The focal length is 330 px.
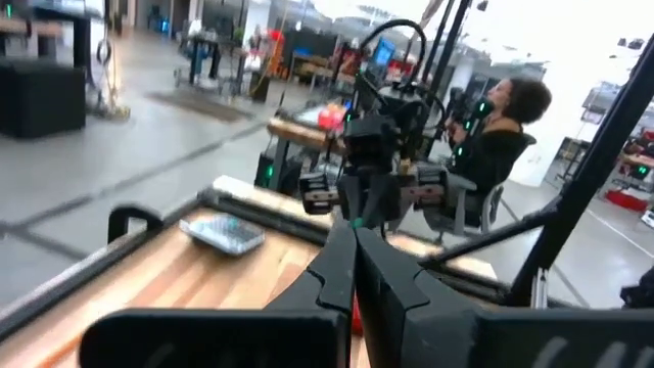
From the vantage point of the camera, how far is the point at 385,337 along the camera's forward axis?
70 millimetres

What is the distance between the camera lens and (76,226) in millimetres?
1975

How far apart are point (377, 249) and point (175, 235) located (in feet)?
2.128

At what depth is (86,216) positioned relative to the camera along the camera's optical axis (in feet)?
6.823

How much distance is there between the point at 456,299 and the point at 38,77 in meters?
3.747

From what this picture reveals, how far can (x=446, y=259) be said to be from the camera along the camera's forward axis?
69.3 centimetres

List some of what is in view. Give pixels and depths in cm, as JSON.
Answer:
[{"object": "calculator", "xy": [222, 234], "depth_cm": 64.6}]

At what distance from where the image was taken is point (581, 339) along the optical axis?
0.034m

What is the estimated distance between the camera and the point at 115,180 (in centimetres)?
257.4

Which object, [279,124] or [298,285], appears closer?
[298,285]

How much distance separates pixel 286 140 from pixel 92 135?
2.474 metres

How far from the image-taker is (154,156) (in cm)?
313.6

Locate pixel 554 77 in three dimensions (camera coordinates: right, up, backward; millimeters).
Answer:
(3069, 1488, -4456)

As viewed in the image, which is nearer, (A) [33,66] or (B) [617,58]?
(A) [33,66]

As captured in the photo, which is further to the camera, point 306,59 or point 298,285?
point 306,59

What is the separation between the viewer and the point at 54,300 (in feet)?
1.441

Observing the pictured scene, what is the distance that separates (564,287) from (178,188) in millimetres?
3294

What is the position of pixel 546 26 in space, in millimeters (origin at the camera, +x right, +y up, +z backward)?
(2849, 2104, -4290)
